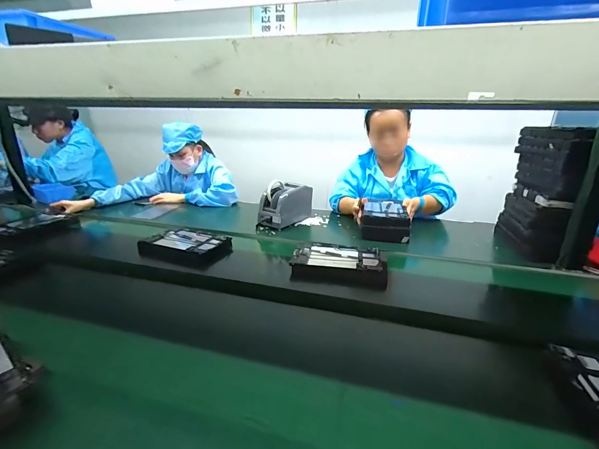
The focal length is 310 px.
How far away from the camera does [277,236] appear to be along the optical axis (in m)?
1.095

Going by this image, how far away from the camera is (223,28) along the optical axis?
6.060 ft

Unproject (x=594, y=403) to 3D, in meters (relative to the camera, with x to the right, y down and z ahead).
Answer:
(0.411, 0.250, 0.436)

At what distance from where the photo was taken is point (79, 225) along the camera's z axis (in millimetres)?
1210

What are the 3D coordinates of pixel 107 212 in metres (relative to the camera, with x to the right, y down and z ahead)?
(-0.856, -0.052, 1.393)

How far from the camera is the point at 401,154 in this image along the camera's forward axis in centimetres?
122.7

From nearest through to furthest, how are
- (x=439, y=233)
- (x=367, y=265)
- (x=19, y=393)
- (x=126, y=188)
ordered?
1. (x=19, y=393)
2. (x=367, y=265)
3. (x=439, y=233)
4. (x=126, y=188)

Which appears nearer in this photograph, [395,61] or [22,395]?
[395,61]

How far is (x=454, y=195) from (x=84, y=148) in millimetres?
1936

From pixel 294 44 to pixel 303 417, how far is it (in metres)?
0.462

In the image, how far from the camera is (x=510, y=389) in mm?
488

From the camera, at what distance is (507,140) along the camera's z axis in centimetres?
141.1

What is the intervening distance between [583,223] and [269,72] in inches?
36.30

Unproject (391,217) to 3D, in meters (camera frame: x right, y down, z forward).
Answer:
(0.297, -0.024, 1.008)

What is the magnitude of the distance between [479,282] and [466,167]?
0.659 m

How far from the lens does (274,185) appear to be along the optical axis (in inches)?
44.39

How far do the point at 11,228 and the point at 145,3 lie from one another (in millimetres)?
1002

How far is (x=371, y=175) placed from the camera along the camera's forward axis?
1.273 meters

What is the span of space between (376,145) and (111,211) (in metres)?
1.193

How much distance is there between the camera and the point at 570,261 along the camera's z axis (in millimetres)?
824

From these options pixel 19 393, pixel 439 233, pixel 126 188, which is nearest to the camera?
pixel 19 393

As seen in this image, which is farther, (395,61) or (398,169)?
(398,169)

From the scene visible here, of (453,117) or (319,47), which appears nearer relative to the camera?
(319,47)
